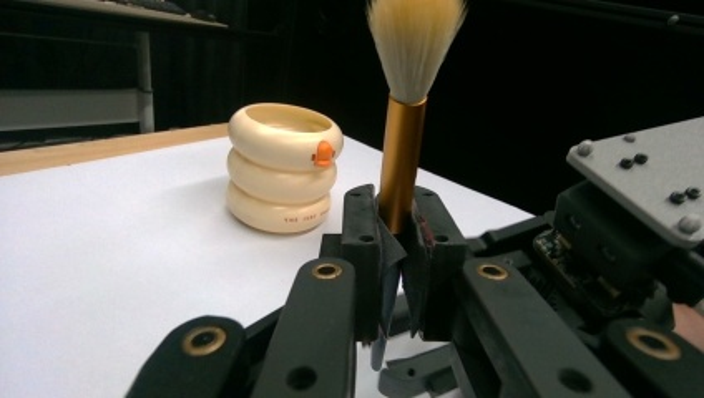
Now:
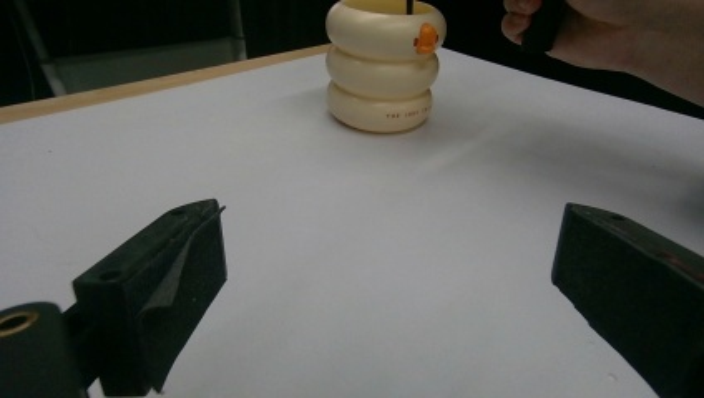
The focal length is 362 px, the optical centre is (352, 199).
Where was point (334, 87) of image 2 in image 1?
[234, 186]
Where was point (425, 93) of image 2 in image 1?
[323, 198]
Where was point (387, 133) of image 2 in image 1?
[286, 233]
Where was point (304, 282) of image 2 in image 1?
out of view
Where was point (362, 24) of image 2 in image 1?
[263, 136]
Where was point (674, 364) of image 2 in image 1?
on the gripper
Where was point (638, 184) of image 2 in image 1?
hidden
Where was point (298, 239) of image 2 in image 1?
hidden
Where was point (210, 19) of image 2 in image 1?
[115, 70]
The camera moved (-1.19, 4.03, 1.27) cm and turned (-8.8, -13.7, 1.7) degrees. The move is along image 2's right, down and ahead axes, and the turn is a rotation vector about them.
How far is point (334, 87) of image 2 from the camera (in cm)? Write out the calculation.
Same point in image 1: (234, 186)
Lens distortion: small
Corrected for the turn = (234, 186) rotated by (8.8, 13.7, -1.7) degrees = (322, 133)
Shift in y = 133 - 87 = 46 px
Pixels from centre = 133 - 199 = -66 px
Depth = (focal length * move down - pixels from centre * move ahead) / shift = (362 * 4.03 - (-66) * 1.27) / 46 = (1458.86 - (-83.82)) / 46 = 1542.68 / 46 = 33.5 cm
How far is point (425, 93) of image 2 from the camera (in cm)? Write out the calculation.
Same point in image 1: (323, 198)
Lens distortion: small
Corrected for the turn = (323, 198) rotated by (8.8, 13.7, -1.7) degrees = (410, 141)
Shift in y = 141 - 93 = 48 px
Pixels from centre = 141 - 199 = -58 px
Depth = (focal length * move down - pixels from centre * move ahead) / shift = (362 * 4.03 - (-58) * 1.27) / 48 = (1458.86 - (-73.66)) / 48 = 1532.52 / 48 = 31.9 cm
